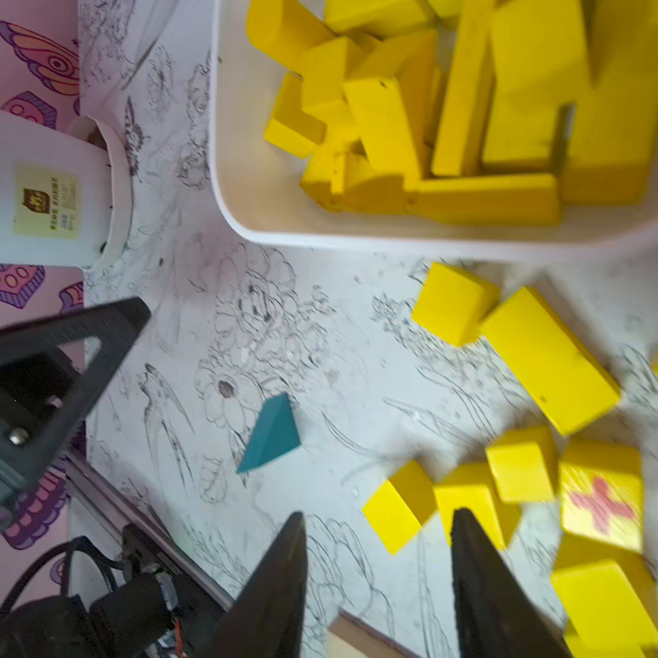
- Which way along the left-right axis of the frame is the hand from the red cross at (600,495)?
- left
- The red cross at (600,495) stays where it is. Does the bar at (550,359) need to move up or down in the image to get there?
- down
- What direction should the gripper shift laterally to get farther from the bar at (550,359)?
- left
